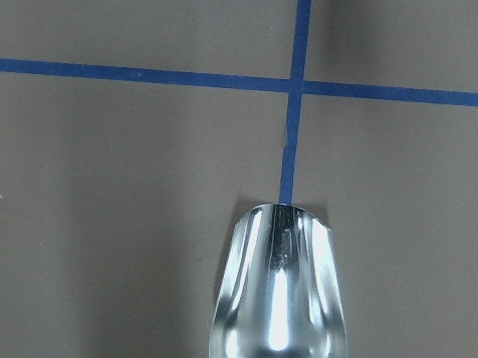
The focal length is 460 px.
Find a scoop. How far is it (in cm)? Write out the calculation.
Position in the image: (278, 335)
Edges: (216, 309), (341, 309)
Span in the image = 341 - 216 = 125 px
Actual span ≈ 9.1 cm
Depth = focal length * actual span / span in the image = 460 * 9.1 / 125 = 33.5 cm
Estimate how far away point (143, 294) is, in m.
0.365
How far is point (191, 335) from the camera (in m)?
0.366
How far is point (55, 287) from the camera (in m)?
0.367
